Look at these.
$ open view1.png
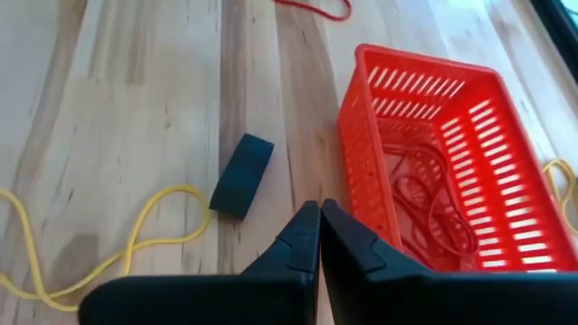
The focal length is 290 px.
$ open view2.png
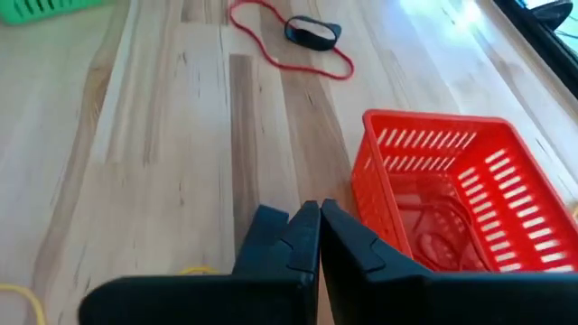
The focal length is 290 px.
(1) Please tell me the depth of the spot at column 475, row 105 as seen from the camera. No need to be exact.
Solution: 30 centimetres from the camera.
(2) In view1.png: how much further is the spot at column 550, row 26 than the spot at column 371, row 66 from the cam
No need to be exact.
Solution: Something like 19 centimetres.
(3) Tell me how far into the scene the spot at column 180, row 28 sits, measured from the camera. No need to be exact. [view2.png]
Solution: The camera is 26 centimetres from the spot at column 180, row 28.
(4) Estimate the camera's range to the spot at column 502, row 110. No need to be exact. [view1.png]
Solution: I'd estimate 19 centimetres.
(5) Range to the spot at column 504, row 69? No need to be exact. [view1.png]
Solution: Close to 31 centimetres.
